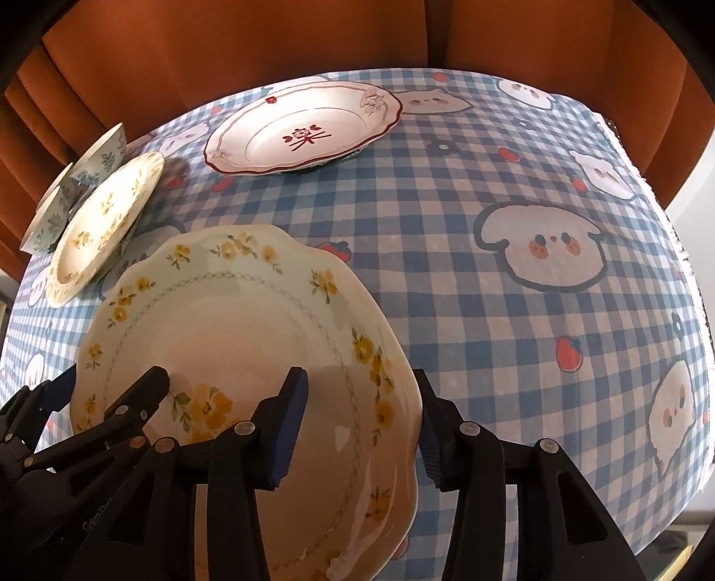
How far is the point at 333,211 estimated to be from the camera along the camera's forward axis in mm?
179

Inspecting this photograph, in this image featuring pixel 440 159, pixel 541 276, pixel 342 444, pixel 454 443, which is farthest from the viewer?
pixel 440 159

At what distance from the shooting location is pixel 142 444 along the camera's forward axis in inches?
2.67

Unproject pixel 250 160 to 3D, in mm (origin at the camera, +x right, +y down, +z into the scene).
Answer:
(-93, -130, 206)

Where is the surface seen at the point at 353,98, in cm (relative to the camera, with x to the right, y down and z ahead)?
(-0.2, -20.9, 21.8)

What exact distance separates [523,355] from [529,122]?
295 mm

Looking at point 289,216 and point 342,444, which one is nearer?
point 342,444

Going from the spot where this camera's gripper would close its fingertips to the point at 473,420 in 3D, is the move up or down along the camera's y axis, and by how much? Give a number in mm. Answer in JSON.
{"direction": "down", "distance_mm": 19}

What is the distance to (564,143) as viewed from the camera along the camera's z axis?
8.30 inches

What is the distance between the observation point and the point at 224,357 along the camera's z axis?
0.132 metres

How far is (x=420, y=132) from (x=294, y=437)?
0.858ft

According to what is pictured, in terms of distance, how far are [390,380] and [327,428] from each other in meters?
0.039

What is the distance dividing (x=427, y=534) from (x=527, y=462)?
74 mm

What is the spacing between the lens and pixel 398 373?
0.315 feet

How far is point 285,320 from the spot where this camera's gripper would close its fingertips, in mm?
46

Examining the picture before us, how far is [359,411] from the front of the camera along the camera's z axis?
107 mm

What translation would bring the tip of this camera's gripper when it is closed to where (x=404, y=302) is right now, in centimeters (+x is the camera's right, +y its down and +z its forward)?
(2.5, -3.9, 1.8)

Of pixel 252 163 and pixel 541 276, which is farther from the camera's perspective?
pixel 252 163

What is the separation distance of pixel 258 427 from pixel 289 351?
0.054m

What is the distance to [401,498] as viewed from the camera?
7.8cm

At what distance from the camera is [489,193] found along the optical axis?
17.7cm

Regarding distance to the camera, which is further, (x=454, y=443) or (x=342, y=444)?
(x=342, y=444)

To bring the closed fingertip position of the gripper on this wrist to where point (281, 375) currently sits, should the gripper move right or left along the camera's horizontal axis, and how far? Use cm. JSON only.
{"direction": "left", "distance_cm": 3.7}

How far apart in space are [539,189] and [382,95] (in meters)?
0.163

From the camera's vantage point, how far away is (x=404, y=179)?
0.188 m

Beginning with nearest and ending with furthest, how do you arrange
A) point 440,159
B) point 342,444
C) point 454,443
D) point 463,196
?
point 454,443 → point 342,444 → point 463,196 → point 440,159

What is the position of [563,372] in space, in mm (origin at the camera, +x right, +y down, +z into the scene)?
(118, 37, 121)
